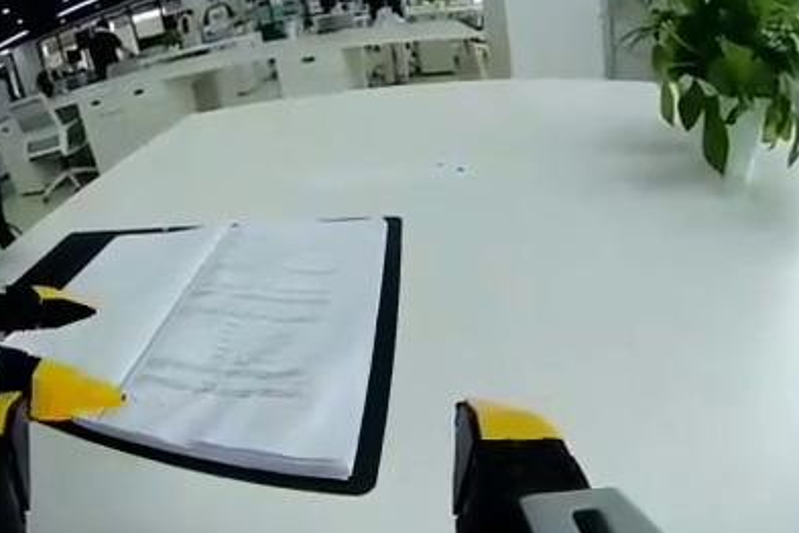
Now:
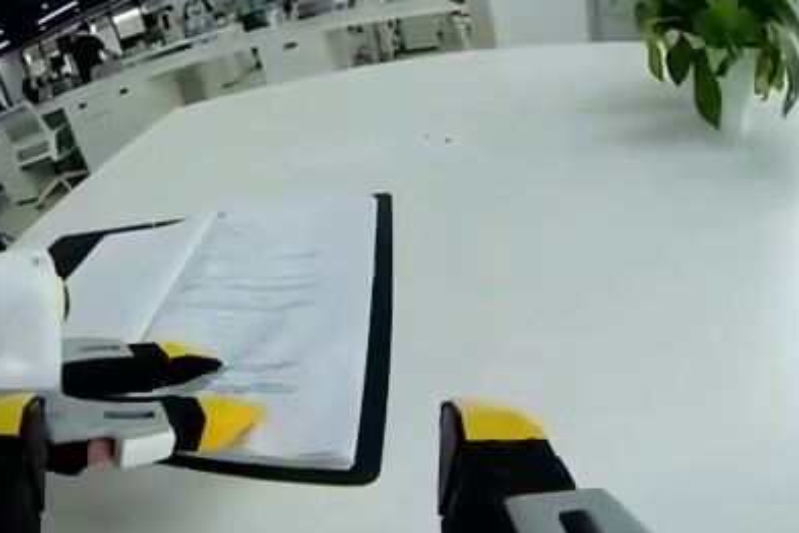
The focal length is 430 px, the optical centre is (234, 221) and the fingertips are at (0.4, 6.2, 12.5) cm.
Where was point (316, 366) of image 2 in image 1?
[320, 377]
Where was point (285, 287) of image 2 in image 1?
[295, 300]
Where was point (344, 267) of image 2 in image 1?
[353, 286]
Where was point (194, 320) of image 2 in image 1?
[204, 325]
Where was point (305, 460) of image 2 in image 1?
[306, 467]
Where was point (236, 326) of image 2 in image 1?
[245, 333]
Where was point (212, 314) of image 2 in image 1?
[222, 320]
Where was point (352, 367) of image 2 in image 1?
[355, 380]
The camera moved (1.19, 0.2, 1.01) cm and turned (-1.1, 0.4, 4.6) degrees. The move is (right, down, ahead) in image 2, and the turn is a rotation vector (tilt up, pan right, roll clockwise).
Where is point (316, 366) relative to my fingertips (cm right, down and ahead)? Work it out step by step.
In image 1: (320, 377)
Lens distortion: too large to triangulate
Depth by eye ~ 26.4 cm
Right of the camera ~ 5.3 cm
Down from the camera ~ 9.4 cm
From the fingertips = (right, down, depth) - fingertips = (5.3, 9.4, 26.4) - (0.4, 6.2, 12.5) = (4.9, 3.2, 13.9) cm
Between the fingers? no
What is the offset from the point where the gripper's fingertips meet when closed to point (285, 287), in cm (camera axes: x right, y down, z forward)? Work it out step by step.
In image 1: (295, 300)
Lens distortion: small
Without the rotation = (295, 300) rotated by (1.1, -0.4, -4.6) degrees = (298, 286)
Disparity in x = 298 - 285 = 13 px
Pixels from centre = 298 - 234 = 64 px
Depth = (focal length * move right - pixels from centre * move ahead) / disparity = (430 * 1.19 - 64 * 1.01) / 13 = (511.7 - 64.64) / 13 = 447.06 / 13 = 34.4 cm
Right of the camera ~ 4.2 cm
Down from the camera ~ 5.4 cm
From the fingertips = (right, down, depth) - fingertips = (4.2, 5.4, 34.4) - (0.4, 6.2, 12.5) = (3.8, -0.8, 21.9) cm
Between the fingers? no
